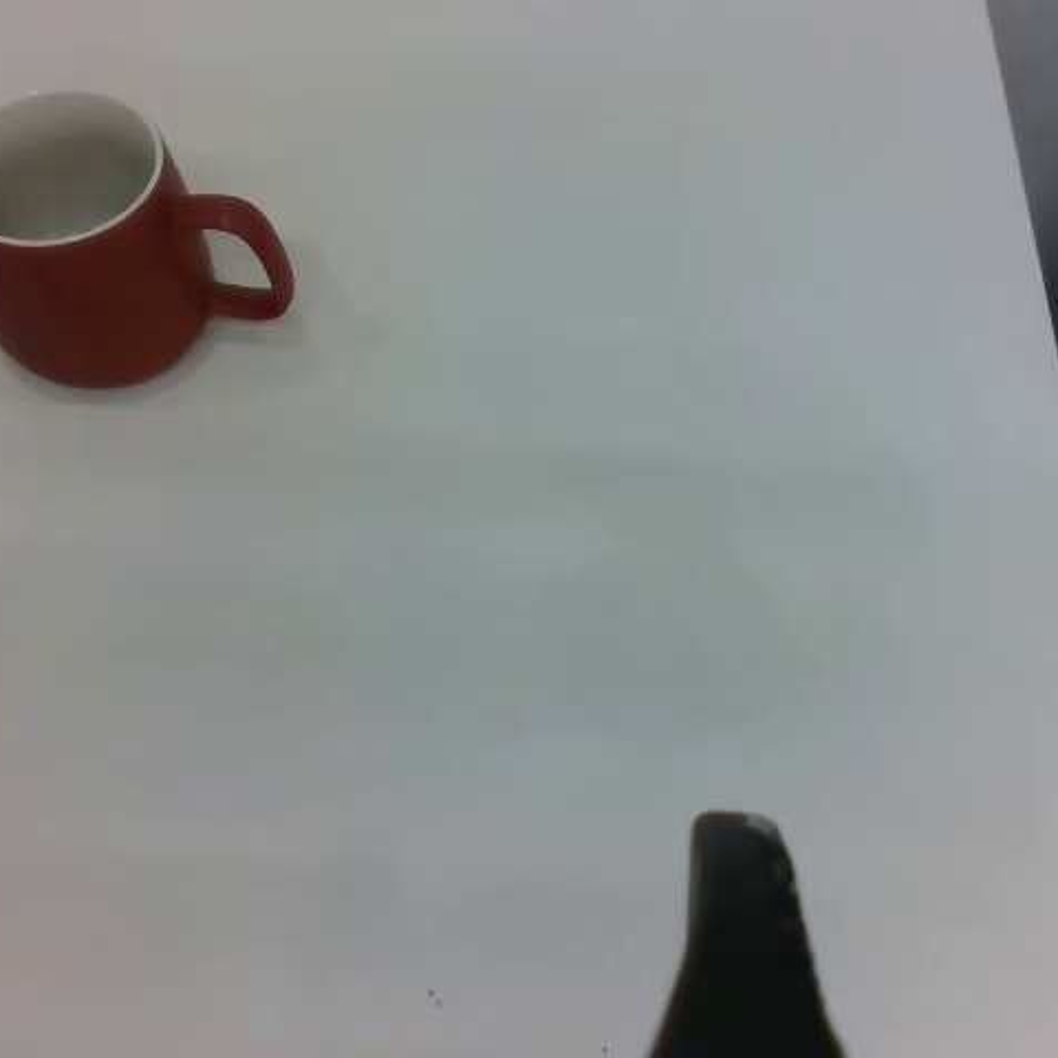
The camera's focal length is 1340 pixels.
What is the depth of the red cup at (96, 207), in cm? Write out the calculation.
Actual size ≈ 11.6 cm
Opposite edges: (42, 93), (171, 365)
Apparent size = √((171 - 42)² + (365 - 93)²) = 301 px
Distance = focal length × actual size / apparent size = 1340 × 11.6 / 301 = 51.6 cm
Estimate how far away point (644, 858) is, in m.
0.47
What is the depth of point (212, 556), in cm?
51.9
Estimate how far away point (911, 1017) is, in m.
0.45
